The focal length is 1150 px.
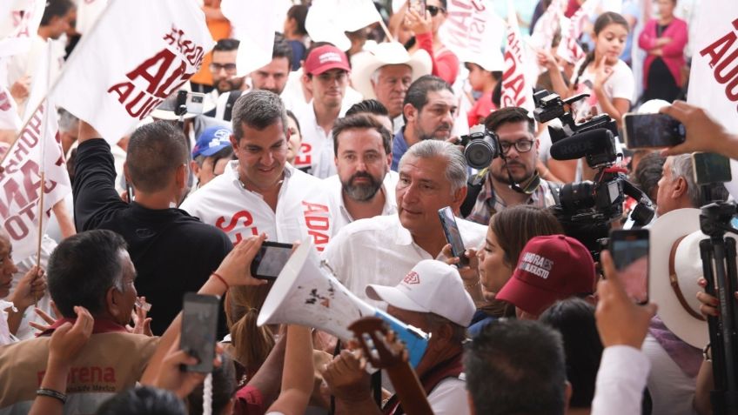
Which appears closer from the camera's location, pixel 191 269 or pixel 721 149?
pixel 721 149

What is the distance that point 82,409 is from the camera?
3.88 metres

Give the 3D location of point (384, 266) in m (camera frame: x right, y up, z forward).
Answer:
(0.08, -0.30, 5.81)

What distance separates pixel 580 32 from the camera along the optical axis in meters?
10.3

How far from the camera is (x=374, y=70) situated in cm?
943

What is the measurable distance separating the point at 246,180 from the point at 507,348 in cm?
360

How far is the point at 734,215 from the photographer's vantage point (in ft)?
14.1

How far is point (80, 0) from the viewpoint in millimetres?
12531

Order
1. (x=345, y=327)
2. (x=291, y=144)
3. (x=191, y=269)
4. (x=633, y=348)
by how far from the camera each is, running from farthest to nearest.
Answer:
(x=291, y=144) > (x=191, y=269) > (x=345, y=327) > (x=633, y=348)

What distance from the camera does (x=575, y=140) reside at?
5.24 m

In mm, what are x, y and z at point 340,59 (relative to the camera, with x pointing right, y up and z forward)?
(-215, 1127, 8797)

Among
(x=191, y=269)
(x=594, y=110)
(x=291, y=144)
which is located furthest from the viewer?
(x=291, y=144)

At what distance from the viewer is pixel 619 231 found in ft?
9.90

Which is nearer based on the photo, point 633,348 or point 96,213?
point 633,348

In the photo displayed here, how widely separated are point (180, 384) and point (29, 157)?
338 centimetres

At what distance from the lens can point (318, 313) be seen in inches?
143

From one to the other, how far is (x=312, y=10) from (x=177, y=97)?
221 cm

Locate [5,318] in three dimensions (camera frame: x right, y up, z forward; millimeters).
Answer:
(-1615, -495, 5133)

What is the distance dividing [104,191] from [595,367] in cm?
287

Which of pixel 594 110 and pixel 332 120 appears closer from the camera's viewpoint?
pixel 594 110

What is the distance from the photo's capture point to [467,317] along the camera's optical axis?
420 cm

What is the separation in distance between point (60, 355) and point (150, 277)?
142 cm

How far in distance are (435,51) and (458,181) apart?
4.84 m
